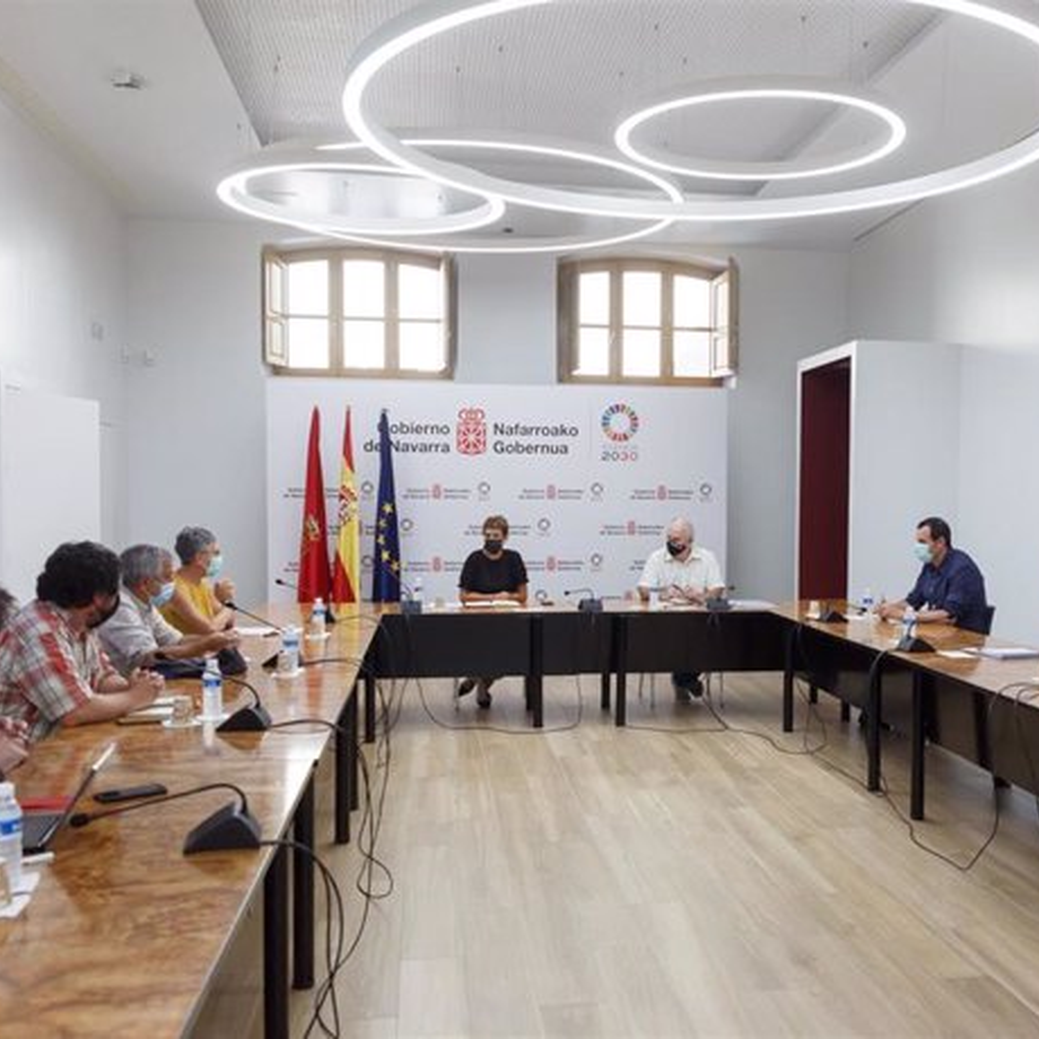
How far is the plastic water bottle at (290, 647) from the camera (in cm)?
358.8
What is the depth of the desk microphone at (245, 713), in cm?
263.7
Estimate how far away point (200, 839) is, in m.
1.739
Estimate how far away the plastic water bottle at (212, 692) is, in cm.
274.0
